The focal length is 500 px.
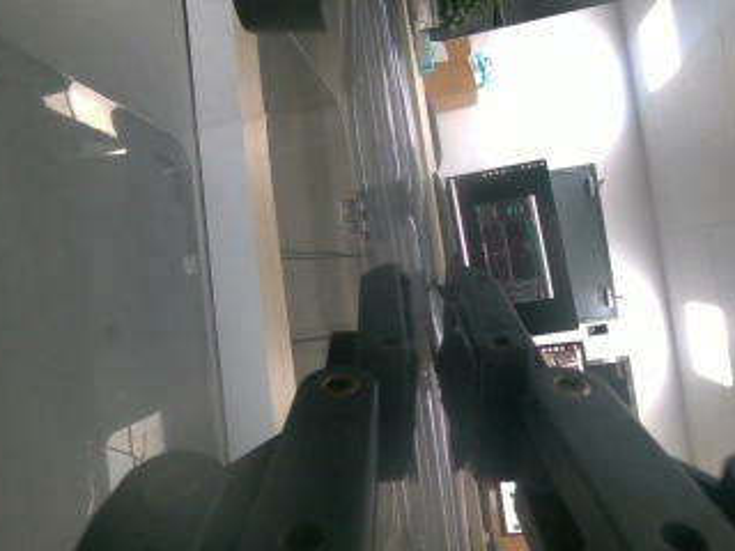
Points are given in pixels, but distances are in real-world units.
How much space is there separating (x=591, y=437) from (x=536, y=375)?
1.5 centimetres

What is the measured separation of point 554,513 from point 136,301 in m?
0.222

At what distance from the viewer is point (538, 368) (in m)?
0.076

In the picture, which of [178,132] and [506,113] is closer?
[178,132]

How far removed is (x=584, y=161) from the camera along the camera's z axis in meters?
4.061

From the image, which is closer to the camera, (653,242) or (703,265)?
(703,265)

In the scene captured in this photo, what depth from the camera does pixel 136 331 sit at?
23.7 centimetres

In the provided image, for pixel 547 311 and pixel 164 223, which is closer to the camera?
pixel 164 223

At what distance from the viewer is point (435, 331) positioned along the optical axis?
0.093 metres

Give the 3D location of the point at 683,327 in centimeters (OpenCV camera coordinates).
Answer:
(253.4, 41.4, 392.4)

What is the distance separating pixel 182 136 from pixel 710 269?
408.5cm

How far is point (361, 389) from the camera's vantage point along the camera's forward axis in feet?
0.235

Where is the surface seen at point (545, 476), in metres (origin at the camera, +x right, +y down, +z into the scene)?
(0.024, 0.027, 0.067)

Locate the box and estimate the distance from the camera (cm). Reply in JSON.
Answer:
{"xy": [33, 285], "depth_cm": 18.6}

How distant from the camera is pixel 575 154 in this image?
13.340ft

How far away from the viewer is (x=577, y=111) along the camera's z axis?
404.9cm

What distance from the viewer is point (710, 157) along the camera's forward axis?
328.8 centimetres

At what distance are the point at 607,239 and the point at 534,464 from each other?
4.434 m
